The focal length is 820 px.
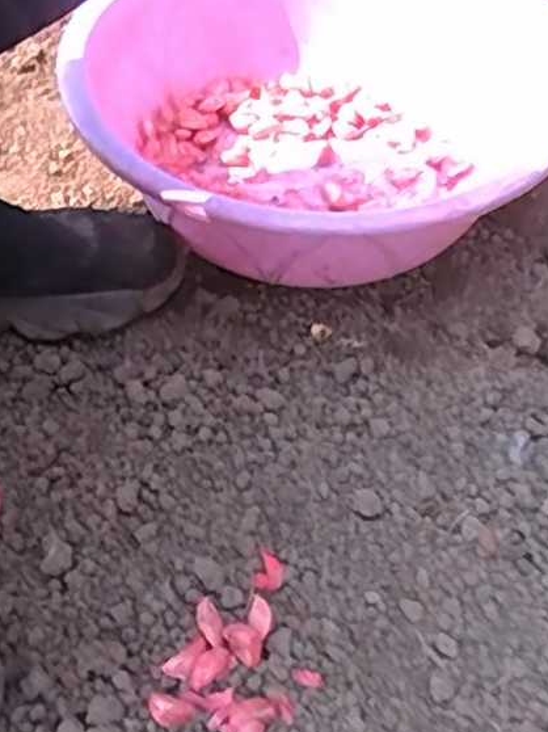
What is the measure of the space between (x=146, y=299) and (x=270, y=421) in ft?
0.408

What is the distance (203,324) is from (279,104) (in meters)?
0.256

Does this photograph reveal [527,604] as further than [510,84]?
No

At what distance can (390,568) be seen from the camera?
1.617 ft

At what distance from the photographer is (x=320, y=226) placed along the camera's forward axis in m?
0.479

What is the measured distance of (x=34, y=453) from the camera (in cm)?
52.5

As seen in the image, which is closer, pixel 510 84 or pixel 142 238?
pixel 142 238

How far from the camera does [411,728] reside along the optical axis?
17.23 inches

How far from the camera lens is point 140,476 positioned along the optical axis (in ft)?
1.708

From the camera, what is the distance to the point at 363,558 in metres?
0.497

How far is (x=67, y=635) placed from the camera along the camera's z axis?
0.461 metres

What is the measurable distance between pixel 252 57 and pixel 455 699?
55.8cm

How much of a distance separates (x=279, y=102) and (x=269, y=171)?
83mm

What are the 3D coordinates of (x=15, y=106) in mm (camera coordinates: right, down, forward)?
(-239, -239, 736)

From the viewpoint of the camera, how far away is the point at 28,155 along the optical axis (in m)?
0.698

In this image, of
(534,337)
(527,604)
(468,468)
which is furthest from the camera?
(534,337)

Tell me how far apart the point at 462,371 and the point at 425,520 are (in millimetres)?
111

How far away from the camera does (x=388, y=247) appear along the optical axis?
0.535 metres

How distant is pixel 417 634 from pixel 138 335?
0.271 meters

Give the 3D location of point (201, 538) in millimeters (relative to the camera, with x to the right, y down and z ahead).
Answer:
(-45, 104, 501)

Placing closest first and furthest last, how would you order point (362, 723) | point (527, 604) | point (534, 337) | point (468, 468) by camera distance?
point (362, 723) → point (527, 604) → point (468, 468) → point (534, 337)

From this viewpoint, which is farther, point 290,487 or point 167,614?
point 290,487

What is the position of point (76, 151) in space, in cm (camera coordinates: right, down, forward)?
(-17.2, -18.6, 69.7)
